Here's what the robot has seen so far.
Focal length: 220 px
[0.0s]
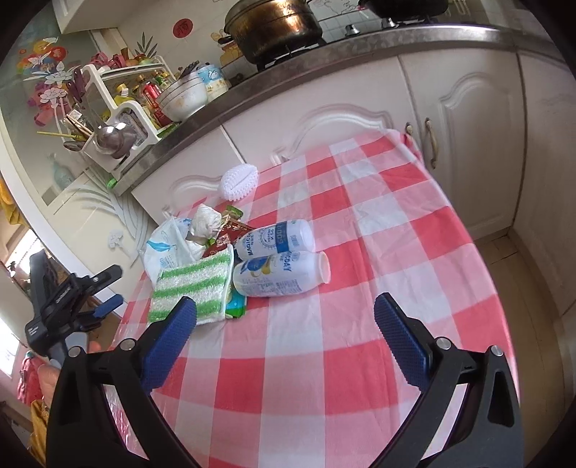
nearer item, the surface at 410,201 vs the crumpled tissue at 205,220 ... the surface at 410,201
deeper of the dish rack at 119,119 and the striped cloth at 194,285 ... the dish rack
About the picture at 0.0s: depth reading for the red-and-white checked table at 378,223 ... 228 mm
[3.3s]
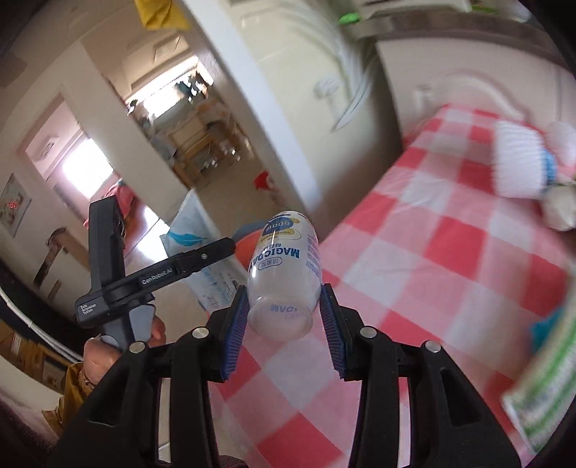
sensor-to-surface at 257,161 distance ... 2009 mm
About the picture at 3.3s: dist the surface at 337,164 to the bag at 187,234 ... 414 mm
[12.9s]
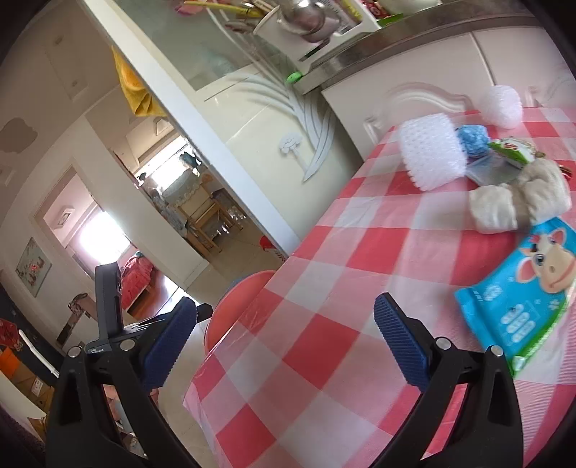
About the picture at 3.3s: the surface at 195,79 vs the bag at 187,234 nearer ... the bag at 187,234
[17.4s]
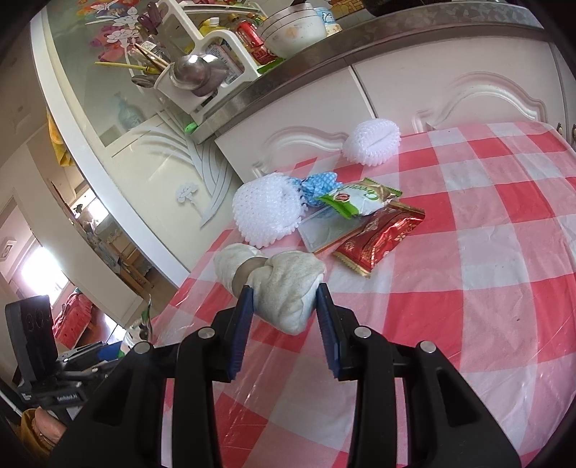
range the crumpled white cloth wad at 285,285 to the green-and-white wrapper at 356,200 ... 122 mm
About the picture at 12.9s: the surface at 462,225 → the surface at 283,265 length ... 224 mm
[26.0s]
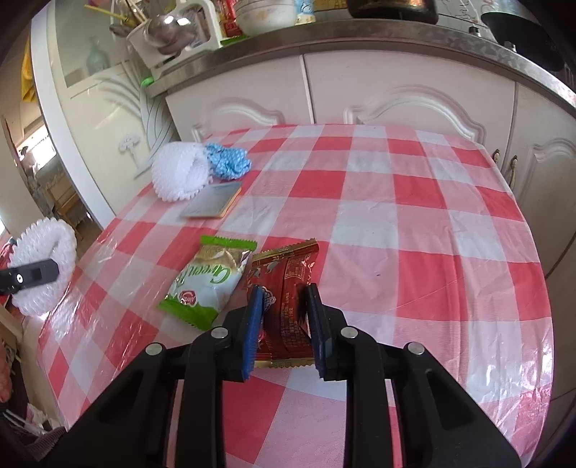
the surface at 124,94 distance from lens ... 398 mm
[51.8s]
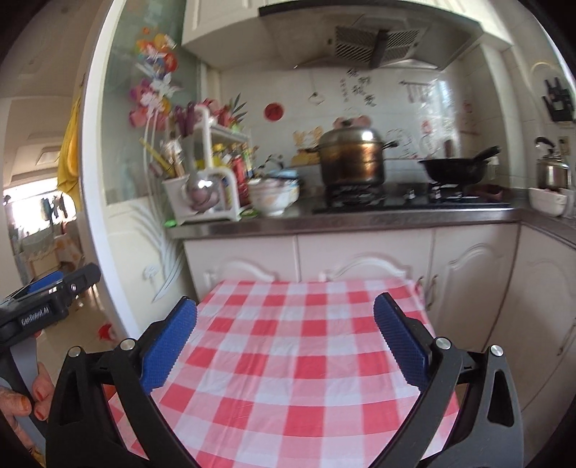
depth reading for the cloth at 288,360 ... 363 mm
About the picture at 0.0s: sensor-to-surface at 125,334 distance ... 310 mm
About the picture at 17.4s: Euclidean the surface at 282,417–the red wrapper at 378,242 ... 147 mm
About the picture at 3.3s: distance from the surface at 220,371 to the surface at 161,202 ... 2403 mm
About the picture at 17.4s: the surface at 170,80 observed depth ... 342 mm
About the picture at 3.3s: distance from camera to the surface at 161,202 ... 2056 mm
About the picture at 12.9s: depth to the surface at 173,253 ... 2180 mm
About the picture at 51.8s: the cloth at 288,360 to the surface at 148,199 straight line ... 669 mm
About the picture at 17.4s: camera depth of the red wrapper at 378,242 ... 161 mm
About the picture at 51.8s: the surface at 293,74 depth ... 936 mm
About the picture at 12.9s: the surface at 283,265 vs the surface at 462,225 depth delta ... 146 mm
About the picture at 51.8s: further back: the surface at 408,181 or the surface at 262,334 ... the surface at 408,181
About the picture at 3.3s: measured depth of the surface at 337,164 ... 518 mm
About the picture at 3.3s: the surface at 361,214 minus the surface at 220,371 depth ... 175 mm
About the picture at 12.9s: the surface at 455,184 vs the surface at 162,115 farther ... the surface at 162,115
